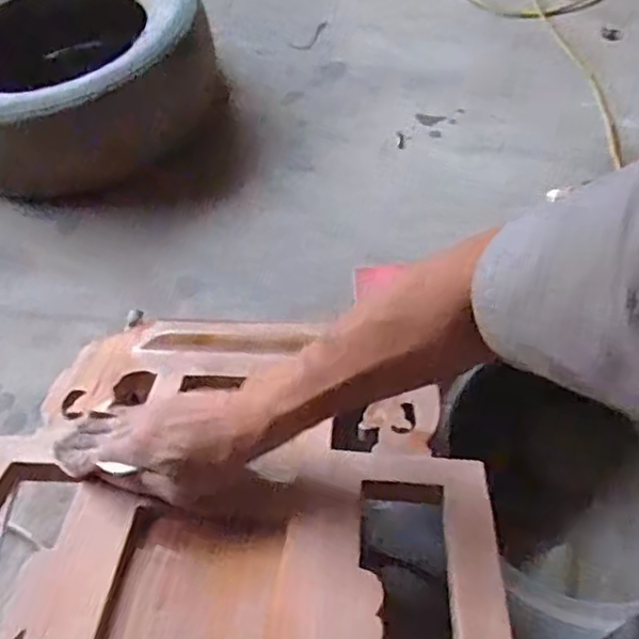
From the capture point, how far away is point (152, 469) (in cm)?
50.3

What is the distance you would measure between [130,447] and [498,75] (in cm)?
97.6

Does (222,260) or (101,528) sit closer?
(101,528)

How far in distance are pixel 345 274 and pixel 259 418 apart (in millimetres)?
502

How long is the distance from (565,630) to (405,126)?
769 mm

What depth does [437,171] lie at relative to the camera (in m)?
1.029

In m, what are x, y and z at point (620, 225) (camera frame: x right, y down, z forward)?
(0.133, -0.042, 0.288)

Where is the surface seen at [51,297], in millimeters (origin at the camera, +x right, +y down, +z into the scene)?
(-388, -35, 942)

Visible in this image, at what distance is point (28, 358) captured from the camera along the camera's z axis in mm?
889

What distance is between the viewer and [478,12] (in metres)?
1.230

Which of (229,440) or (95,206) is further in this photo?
(95,206)

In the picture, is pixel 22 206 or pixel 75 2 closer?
pixel 22 206

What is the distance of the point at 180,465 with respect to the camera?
494 mm

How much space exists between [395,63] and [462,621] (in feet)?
3.280

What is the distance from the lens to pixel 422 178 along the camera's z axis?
40.36 inches

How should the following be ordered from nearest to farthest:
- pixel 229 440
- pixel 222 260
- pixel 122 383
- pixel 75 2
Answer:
1. pixel 229 440
2. pixel 122 383
3. pixel 222 260
4. pixel 75 2

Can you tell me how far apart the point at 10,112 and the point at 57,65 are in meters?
0.447

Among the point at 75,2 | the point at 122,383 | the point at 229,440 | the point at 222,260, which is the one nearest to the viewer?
the point at 229,440

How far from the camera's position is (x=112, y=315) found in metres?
0.931

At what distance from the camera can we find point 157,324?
0.684 metres

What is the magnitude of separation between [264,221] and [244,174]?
0.284 ft

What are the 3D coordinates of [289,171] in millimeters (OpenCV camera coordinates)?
(-48, -241, 1027)

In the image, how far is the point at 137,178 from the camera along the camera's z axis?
100.8 cm
